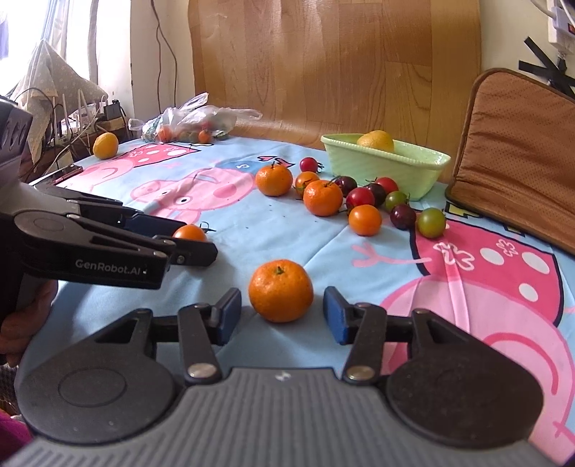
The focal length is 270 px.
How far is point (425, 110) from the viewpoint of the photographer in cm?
40.2

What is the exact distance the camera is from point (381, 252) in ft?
0.69

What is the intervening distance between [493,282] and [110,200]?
0.32m

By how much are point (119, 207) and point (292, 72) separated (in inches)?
19.60

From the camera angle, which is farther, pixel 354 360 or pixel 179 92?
pixel 179 92

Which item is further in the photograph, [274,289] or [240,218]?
[240,218]

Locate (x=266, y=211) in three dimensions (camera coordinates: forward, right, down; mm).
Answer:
(275, -16, -21)

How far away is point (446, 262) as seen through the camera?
192mm

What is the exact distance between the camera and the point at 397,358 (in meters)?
0.12

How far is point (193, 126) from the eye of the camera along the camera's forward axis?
1.846 ft

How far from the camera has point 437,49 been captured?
0.32 m

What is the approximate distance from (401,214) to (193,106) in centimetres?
55.8

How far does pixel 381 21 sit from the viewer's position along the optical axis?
34.4 centimetres

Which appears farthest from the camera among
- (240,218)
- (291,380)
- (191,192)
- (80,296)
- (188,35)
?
(188,35)

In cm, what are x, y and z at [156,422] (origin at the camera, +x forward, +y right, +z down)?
(3.7, -2.3, 3.6)

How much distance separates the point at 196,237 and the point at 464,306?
0.672 feet

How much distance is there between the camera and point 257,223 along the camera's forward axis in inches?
9.95
